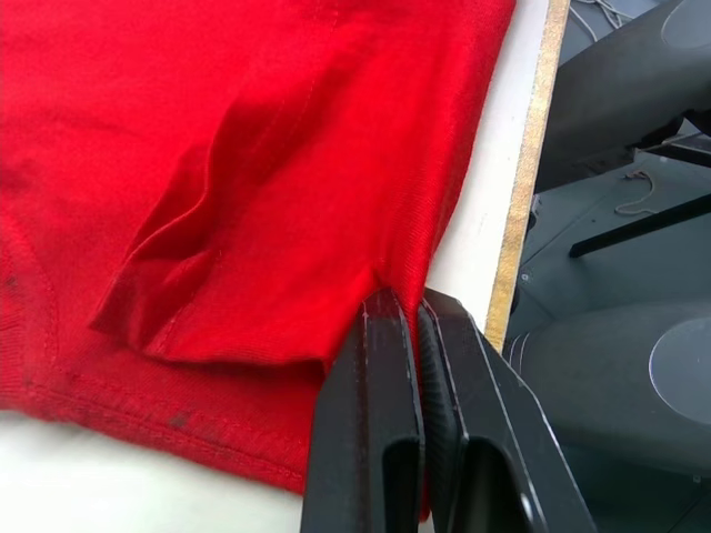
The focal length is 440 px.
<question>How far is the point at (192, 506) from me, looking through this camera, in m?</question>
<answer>about 0.09 m</answer>
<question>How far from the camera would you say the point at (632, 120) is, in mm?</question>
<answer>about 297 mm</answer>
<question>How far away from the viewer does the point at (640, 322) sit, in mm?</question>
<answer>about 257 mm</answer>
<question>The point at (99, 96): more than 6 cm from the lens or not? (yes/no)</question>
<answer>yes</answer>
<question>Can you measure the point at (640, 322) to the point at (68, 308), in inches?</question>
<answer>about 11 in</answer>
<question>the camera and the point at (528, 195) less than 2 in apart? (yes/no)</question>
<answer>no</answer>
